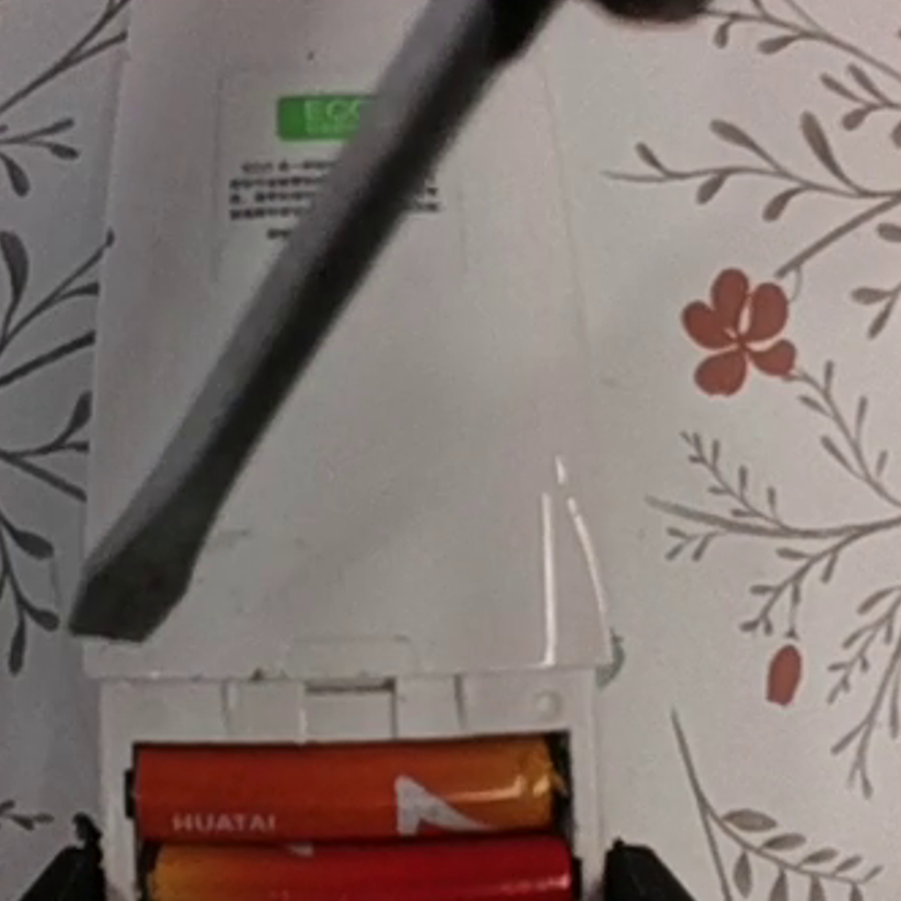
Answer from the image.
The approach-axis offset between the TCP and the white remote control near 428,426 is 24 millimeters.
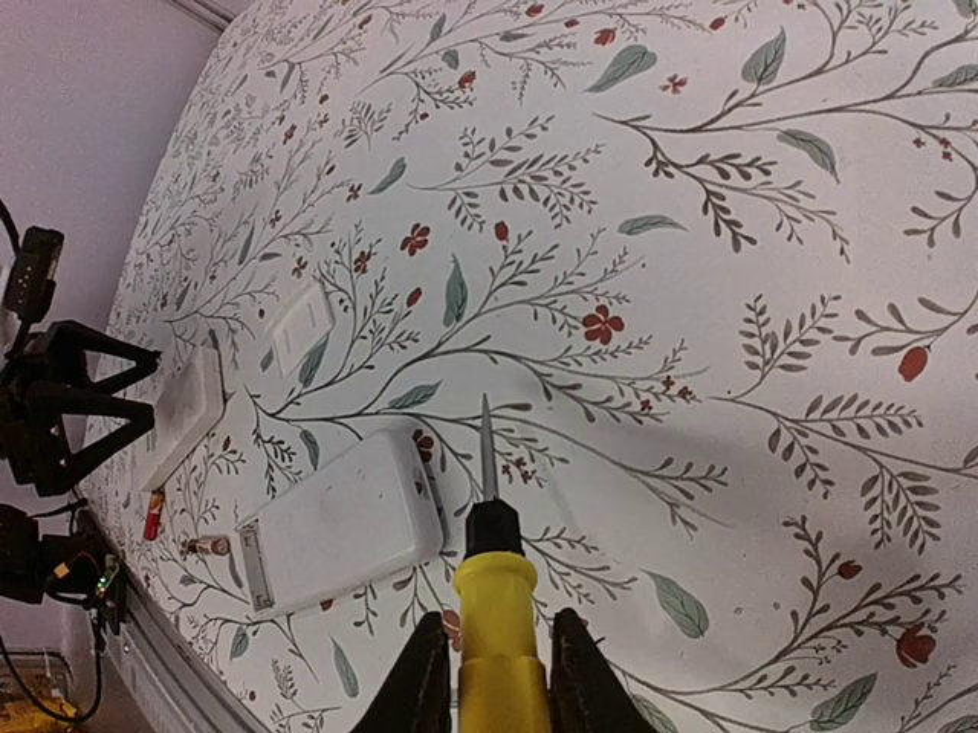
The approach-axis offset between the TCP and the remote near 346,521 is 89 millimeters.
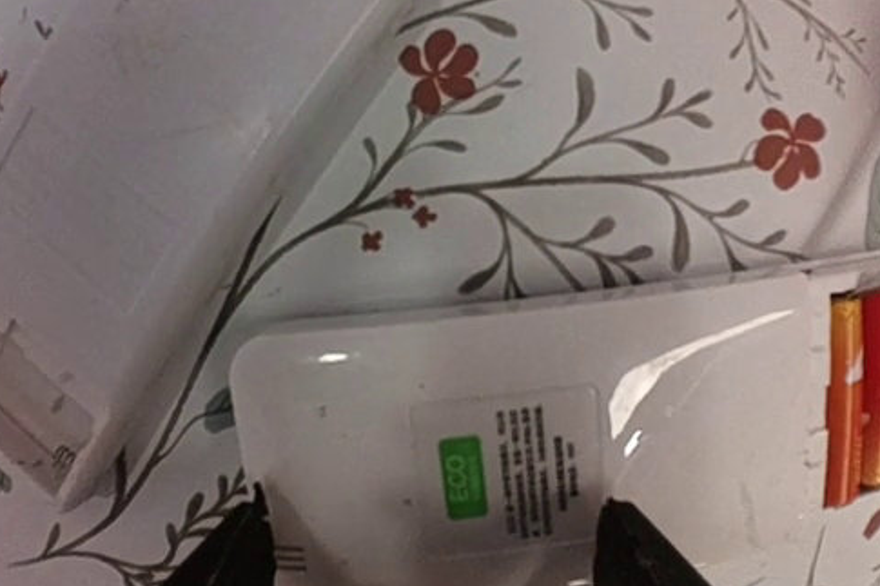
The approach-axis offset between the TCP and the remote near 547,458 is 7 millimeters.
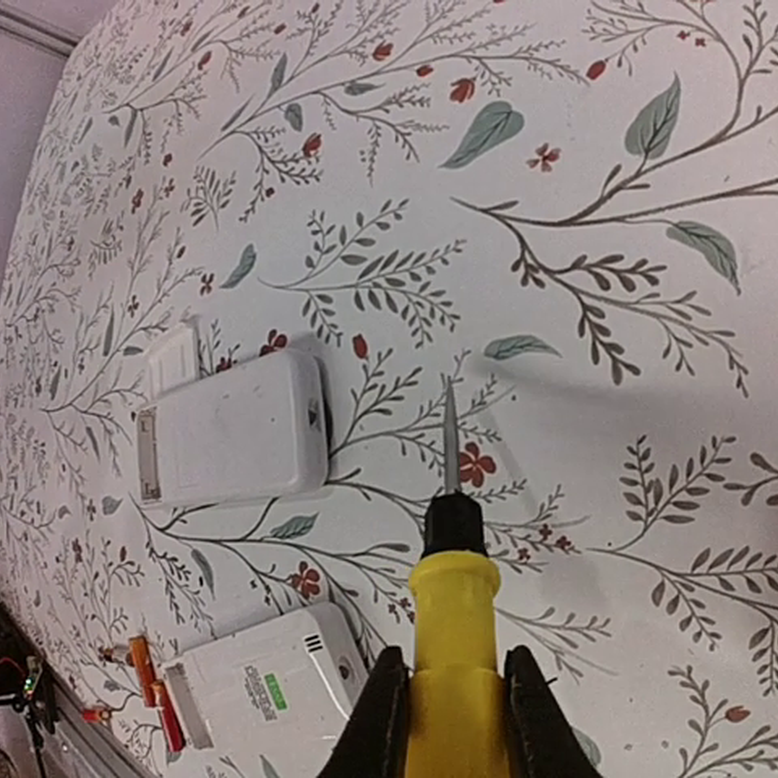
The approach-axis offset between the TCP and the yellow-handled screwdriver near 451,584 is 12 millimeters.
